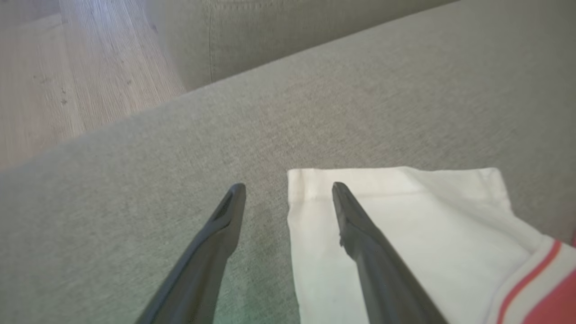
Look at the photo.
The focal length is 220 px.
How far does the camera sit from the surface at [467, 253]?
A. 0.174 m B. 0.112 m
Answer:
B. 0.112 m
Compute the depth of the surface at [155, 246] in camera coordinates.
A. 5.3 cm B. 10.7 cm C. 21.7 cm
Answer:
B. 10.7 cm
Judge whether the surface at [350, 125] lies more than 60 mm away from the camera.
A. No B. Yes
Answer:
B. Yes
